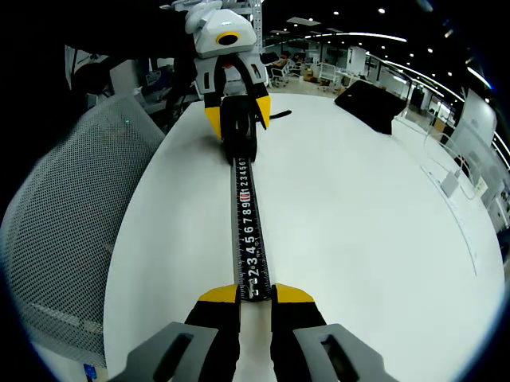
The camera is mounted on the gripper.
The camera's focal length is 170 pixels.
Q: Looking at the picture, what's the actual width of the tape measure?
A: 1.0 inches
